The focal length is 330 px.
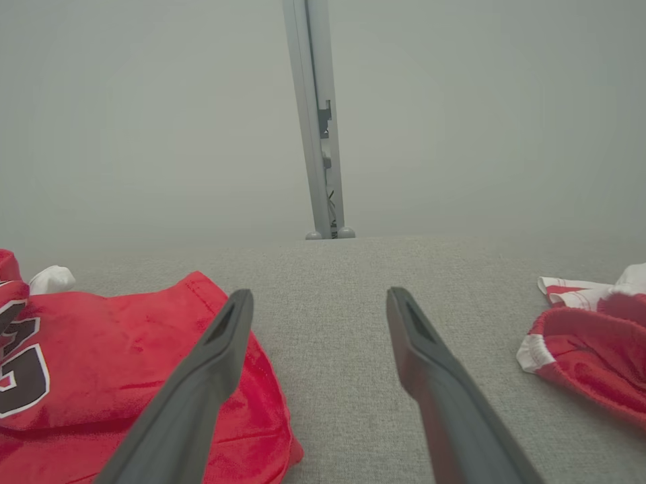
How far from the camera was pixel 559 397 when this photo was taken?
0.659 feet

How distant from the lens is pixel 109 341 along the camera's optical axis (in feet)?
0.72

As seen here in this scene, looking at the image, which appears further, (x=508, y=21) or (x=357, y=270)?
(x=508, y=21)

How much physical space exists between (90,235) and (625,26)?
3.773ft

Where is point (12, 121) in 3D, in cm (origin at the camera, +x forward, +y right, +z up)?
(69.9, -67.0, 26.2)

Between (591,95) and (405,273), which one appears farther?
(591,95)

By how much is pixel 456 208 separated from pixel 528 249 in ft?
1.14

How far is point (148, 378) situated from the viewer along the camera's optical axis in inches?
7.51

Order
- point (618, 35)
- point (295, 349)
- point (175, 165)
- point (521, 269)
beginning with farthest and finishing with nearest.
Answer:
1. point (175, 165)
2. point (618, 35)
3. point (521, 269)
4. point (295, 349)

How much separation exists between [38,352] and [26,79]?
721 mm

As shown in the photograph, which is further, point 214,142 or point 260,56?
point 214,142

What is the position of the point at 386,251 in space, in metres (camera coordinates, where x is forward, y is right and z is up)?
(0.397, 0.074, -0.012)

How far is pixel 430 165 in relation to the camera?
0.68 meters

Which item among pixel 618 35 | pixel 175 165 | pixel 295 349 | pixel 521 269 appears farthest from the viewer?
pixel 175 165

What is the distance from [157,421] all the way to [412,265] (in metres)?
0.33

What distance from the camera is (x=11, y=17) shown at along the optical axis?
60.5cm

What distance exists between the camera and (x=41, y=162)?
739 mm

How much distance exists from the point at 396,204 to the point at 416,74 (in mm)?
244

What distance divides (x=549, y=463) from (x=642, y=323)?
10.5 centimetres

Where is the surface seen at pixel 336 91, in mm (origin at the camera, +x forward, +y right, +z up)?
(634, 23, 276)

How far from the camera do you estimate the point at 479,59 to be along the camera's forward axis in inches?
22.99

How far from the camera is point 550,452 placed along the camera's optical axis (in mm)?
172

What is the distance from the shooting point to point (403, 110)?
2.085 feet
